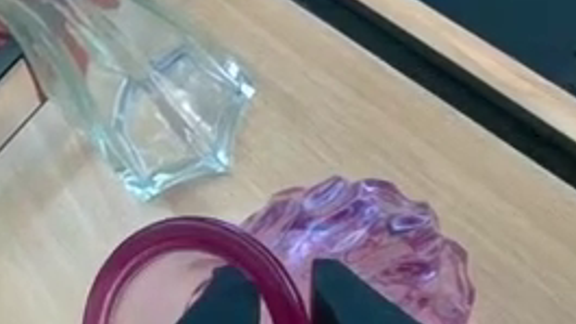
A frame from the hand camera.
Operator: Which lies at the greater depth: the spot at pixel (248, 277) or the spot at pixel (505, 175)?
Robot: the spot at pixel (505, 175)
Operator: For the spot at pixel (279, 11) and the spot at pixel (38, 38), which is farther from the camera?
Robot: the spot at pixel (279, 11)
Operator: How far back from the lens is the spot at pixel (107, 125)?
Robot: 22.7 centimetres
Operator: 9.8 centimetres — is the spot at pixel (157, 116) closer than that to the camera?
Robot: no
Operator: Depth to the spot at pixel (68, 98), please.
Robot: 21.2 centimetres
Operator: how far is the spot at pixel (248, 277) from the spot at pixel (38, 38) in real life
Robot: 12.4 centimetres
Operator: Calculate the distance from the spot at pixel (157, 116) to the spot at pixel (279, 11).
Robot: 6.4 centimetres
